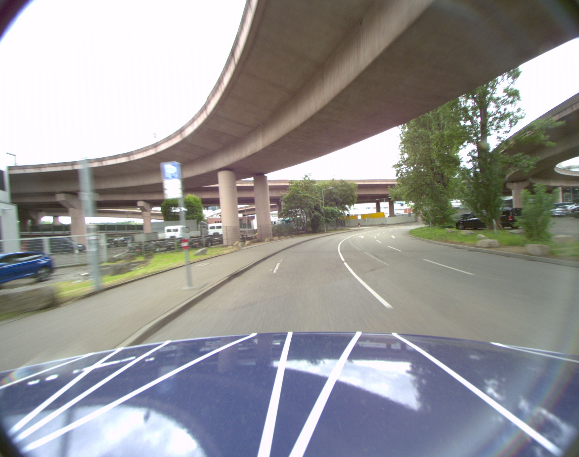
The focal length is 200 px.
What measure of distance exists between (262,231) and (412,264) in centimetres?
2075

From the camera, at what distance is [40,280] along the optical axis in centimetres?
1007

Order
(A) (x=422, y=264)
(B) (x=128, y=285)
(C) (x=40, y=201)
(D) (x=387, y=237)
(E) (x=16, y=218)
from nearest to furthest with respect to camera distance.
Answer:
(B) (x=128, y=285), (A) (x=422, y=264), (D) (x=387, y=237), (E) (x=16, y=218), (C) (x=40, y=201)

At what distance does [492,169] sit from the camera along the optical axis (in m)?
14.2

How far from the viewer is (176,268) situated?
8661 mm

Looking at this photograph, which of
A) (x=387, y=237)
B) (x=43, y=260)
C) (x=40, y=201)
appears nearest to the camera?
(x=43, y=260)

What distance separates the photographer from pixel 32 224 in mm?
54405

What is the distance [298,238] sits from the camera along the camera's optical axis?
26092 mm

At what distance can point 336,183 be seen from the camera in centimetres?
4661

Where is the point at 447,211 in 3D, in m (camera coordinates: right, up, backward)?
(17.76, 2.17, -23.08)

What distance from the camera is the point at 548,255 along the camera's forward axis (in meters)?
7.96

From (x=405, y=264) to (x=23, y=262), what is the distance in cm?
1741

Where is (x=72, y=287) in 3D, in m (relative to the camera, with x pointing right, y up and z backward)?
(-9.31, -2.43, -8.67)

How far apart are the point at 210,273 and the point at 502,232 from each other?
20.0m

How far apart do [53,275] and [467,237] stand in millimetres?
26595

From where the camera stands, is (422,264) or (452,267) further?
(422,264)

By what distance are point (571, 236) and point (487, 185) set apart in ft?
17.0

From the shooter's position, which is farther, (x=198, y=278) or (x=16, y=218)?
(x=16, y=218)

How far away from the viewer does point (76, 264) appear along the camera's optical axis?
1552 cm

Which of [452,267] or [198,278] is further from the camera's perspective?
[452,267]

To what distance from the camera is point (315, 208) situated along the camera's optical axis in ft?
125

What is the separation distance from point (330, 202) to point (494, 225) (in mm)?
39520

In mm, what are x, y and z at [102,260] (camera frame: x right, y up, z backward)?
(-16772, -2662, -18104)
